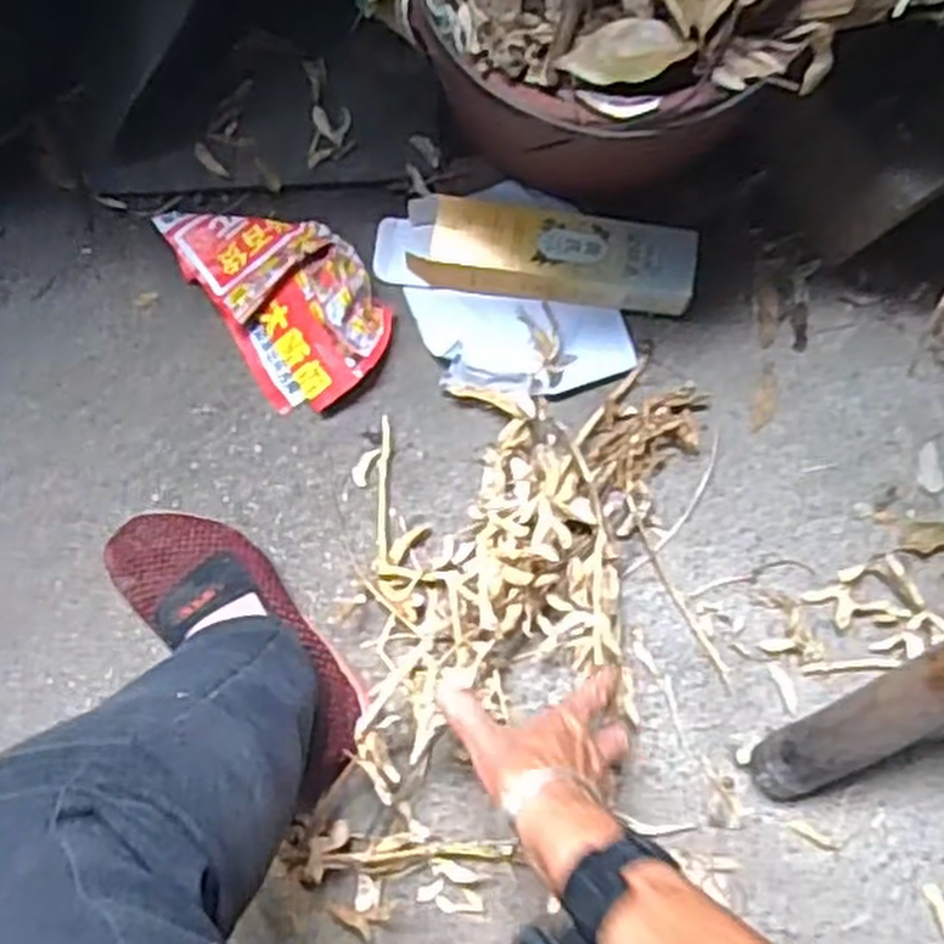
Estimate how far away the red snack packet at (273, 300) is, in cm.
71.3
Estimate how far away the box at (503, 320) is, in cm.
69.7
